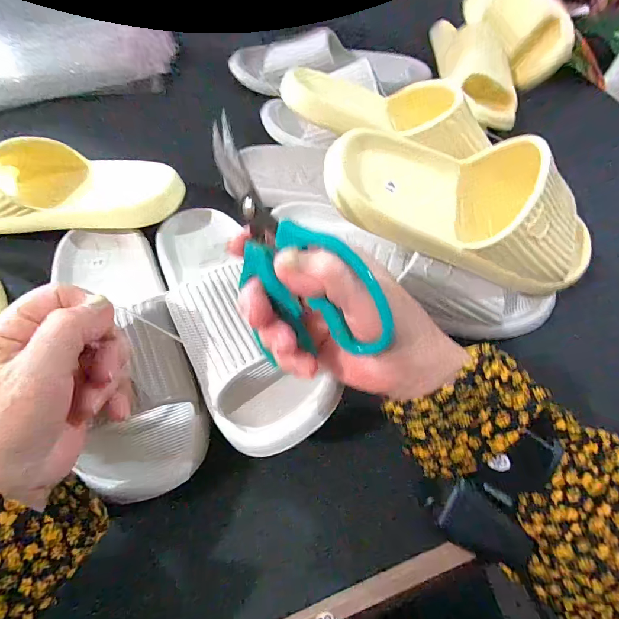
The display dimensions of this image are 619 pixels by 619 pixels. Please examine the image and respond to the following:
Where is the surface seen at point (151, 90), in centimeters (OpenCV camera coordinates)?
(-22.7, -31.4, 55.2)

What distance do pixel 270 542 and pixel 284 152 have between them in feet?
1.26

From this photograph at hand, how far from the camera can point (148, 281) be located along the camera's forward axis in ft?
1.10

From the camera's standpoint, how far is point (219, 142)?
0.21m

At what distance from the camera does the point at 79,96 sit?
51.9 centimetres

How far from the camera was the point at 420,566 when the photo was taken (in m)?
0.25

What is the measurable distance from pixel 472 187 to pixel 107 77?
0.49 m

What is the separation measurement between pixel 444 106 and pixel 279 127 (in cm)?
20.3

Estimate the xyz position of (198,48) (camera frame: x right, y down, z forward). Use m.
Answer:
(-0.170, -0.399, 0.588)

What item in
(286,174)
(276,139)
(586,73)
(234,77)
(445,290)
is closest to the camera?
(445,290)

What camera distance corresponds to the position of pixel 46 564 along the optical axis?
185mm

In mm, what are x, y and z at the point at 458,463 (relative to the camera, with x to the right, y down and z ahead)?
(88, 91, 227)

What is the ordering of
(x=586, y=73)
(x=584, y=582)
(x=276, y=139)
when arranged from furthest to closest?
1. (x=586, y=73)
2. (x=276, y=139)
3. (x=584, y=582)

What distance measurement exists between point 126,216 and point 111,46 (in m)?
0.33

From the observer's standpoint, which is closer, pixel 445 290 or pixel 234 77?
pixel 445 290

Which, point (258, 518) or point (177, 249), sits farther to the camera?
point (177, 249)

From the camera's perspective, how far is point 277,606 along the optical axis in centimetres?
24.8

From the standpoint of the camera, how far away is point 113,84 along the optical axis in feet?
1.70

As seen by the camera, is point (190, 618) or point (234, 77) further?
point (234, 77)

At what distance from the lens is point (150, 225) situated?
0.37 metres

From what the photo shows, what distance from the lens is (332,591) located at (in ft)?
0.82

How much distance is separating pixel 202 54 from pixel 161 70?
7.4 cm

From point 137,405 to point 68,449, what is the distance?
50 millimetres
